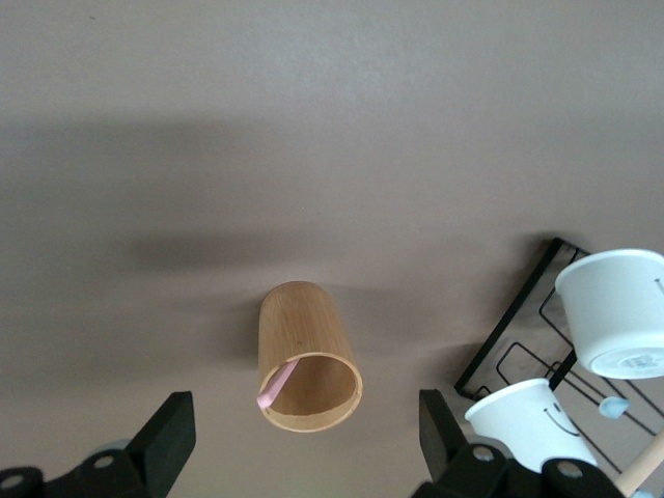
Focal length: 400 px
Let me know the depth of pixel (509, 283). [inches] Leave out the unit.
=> 18.3
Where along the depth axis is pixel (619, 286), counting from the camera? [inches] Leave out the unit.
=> 13.3
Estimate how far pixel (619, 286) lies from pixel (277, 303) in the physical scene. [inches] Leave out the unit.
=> 11.9
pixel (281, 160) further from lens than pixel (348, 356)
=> Yes
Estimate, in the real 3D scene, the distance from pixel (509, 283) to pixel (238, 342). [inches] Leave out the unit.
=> 12.4
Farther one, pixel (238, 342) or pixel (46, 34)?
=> pixel (238, 342)
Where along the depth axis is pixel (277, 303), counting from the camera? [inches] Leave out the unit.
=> 15.2
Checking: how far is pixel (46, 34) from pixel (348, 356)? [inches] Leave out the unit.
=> 13.4
